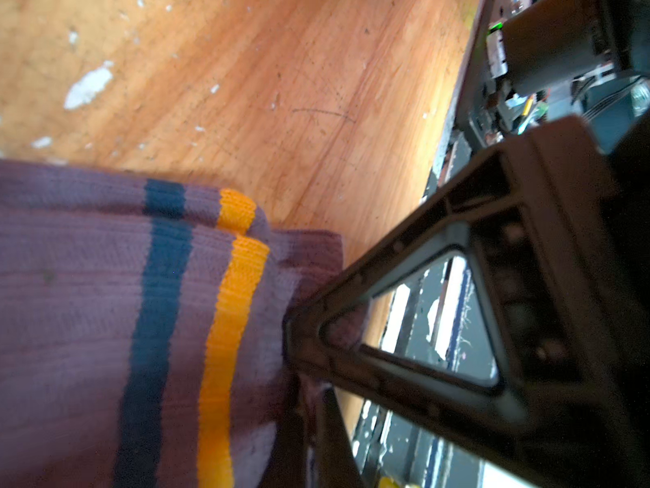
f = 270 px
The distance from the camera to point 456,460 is 17 centimeters.
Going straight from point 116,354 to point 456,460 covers 19 centimeters.
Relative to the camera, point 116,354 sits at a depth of 6 centimeters.
